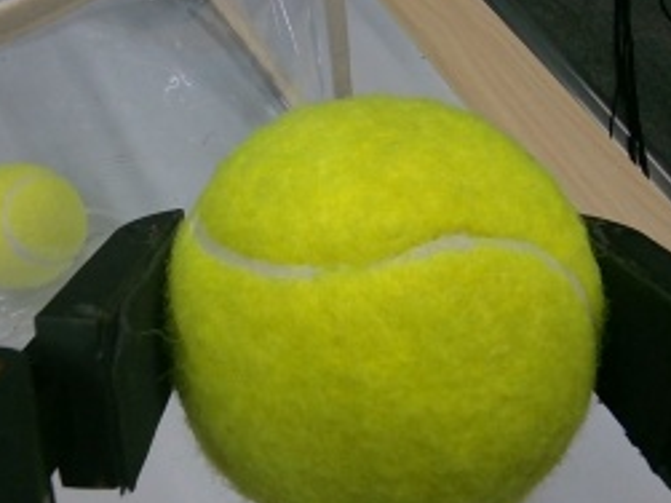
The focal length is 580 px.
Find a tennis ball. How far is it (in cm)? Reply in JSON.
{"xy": [388, 290], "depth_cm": 6.8}
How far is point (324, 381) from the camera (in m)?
0.069
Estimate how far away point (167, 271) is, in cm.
8.5
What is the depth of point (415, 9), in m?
0.480
